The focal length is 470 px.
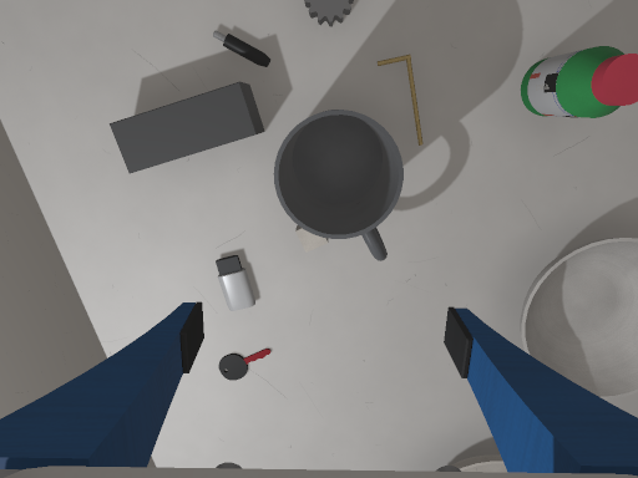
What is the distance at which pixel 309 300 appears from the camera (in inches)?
17.62

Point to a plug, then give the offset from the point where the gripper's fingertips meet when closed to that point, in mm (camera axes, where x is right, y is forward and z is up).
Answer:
(234, 283), offset (-79, 279, -13)

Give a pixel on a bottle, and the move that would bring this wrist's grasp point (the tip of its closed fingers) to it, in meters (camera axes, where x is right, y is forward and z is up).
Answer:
[581,84], offset (0.168, 0.154, 0.128)

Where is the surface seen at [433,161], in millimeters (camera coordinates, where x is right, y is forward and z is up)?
(99, 409, 67)

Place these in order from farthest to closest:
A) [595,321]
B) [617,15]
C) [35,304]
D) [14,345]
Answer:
[35,304]
[14,345]
[595,321]
[617,15]

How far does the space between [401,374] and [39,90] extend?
1.370 feet

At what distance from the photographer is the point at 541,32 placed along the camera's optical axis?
37.9 centimetres

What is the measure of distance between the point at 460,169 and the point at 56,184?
359mm

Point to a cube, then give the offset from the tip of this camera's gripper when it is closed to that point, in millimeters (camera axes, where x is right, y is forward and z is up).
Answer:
(309, 239), offset (-10, 257, 26)

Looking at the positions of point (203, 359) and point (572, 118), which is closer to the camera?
point (572, 118)

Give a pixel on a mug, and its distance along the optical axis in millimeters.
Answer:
(339, 177), 411 millimeters

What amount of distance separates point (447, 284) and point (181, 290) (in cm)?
25.1

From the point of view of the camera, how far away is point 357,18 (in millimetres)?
381

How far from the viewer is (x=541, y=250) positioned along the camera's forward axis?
1.403 ft

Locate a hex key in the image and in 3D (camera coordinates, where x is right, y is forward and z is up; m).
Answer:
(411,89), at (0.077, 0.391, 0.124)

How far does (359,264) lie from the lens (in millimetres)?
436

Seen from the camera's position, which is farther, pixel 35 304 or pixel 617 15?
pixel 35 304

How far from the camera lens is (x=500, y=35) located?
0.381 metres

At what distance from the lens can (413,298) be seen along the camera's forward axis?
444 mm

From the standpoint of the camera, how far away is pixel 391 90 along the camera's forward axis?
395mm

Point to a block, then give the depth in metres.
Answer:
(187,127), 0.364 metres

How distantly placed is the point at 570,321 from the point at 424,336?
0.442 feet

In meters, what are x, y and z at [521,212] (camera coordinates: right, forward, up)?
(0.180, 0.419, 0.024)
